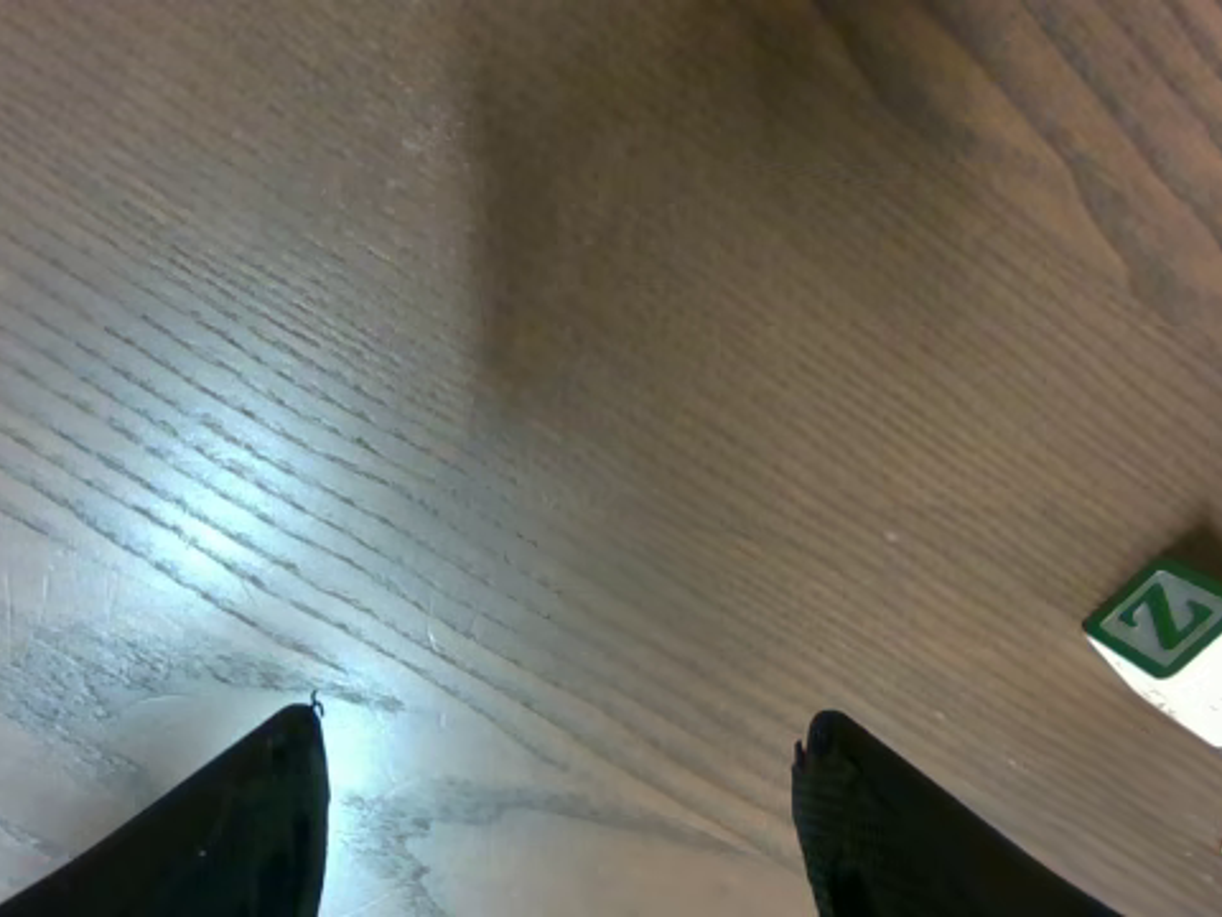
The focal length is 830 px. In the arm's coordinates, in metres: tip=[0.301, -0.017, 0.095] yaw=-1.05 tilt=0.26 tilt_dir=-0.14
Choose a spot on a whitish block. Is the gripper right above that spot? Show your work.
Whitish block: pixel (1195, 645)
Spot straight below the gripper: (488, 492)
Offset right in the image ~ 0.172 m
Offset up in the image ~ -0.038 m
Image right, in the arm's axes = (cos(yaw), sin(yaw)) = (cos(-1.05), sin(-1.05)) = (0.498, -0.867)
Image up, in the arm's axes = (-sin(yaw), cos(yaw)) = (0.867, 0.498)
Move = offset right * image right + offset up * image up = 0.172 * (0.498, -0.867) + (-0.038) * (0.867, 0.498) = (0.053, -0.168) m
Goal = tip + move = (0.301, -0.017) + (0.053, -0.168) = (0.354, -0.185) m
Length of the move = sqrt(0.053**2 + (-0.168)**2) = 0.176 m
Lined up (within 0.02 m)? 0.176 >= 0.02, so no
